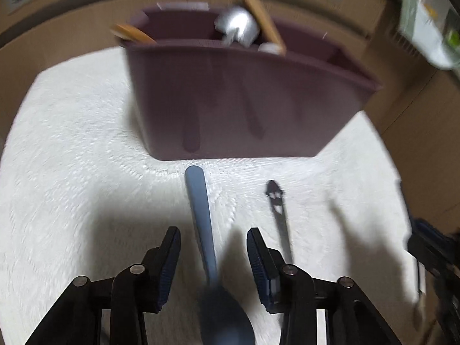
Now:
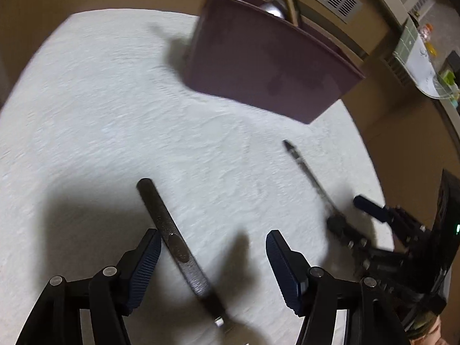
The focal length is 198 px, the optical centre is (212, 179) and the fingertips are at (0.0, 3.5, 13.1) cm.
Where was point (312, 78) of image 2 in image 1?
[307, 105]
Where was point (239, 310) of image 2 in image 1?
out of view
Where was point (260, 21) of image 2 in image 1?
[207, 59]
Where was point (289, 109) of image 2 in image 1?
[286, 148]
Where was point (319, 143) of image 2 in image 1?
[330, 179]
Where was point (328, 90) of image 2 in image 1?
[335, 111]
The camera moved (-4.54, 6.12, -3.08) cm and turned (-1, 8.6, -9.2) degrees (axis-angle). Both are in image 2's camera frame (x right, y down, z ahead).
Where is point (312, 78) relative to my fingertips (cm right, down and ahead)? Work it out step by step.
In image 1: (307, 105)
Lens distortion: too large to triangulate
Estimated depth: about 16.5 cm
Right of the camera: about 10.2 cm
Down from the camera: about -10.3 cm
From the fingertips = (right, down, depth) - fingertips = (10.2, -10.3, 16.5) - (0.0, 3.5, 13.1) = (10.2, -13.8, 3.4) cm
Would the fingertips close on that exact spot? no
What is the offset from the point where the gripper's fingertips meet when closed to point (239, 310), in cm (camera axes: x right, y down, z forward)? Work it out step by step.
In image 1: out of view, so can't triangulate
Estimated depth: about 11.9 cm
Right of the camera: about 1.9 cm
Down from the camera: about 9.5 cm
From the fingertips = (right, down, depth) - fingertips = (1.9, 9.5, 11.9) - (0.0, 3.5, 13.1) = (1.9, 6.0, -1.2) cm
Would the fingertips close on that exact spot? no
